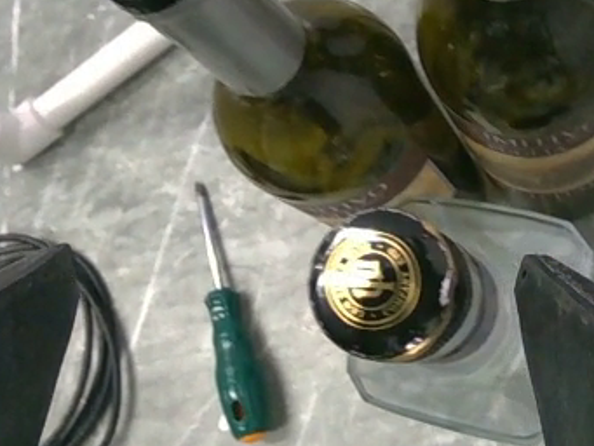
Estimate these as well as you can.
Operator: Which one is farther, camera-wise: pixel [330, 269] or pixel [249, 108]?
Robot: Pixel [249, 108]
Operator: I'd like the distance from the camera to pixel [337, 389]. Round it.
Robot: 0.43 m
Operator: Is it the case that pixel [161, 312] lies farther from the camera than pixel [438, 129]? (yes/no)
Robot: Yes
